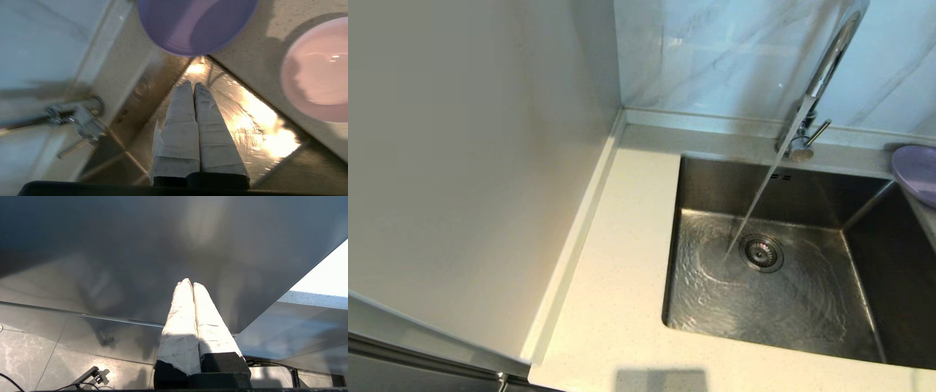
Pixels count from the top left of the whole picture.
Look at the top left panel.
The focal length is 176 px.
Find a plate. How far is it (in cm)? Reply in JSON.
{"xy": [196, 24], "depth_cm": 30.2}
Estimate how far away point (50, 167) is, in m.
0.525
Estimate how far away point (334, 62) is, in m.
0.240
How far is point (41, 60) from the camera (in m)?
0.298
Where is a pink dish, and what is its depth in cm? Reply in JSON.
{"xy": [317, 71], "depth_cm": 25.0}
